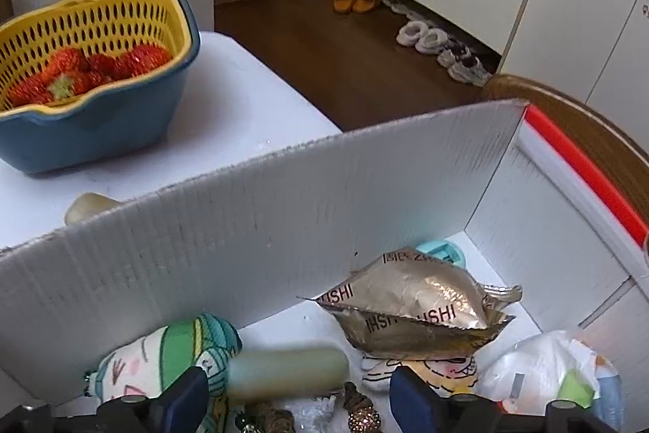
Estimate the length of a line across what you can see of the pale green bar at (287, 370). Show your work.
True span ≈ 2.2 cm
Opposite edges: (285, 347), (290, 399)
Span in the image = √((290 - 285)² + (399 - 347)²) = 52 px
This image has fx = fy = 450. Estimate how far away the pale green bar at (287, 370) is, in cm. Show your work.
Depth = focal length × true span / span in the image = 450 × 2.2 / 52 = 19.0 cm
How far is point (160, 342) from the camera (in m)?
0.180
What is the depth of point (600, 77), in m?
1.291
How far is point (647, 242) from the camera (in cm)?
16.8
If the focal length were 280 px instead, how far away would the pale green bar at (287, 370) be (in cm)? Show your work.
Depth = focal length × true span / span in the image = 280 × 2.2 / 52 = 11.8 cm
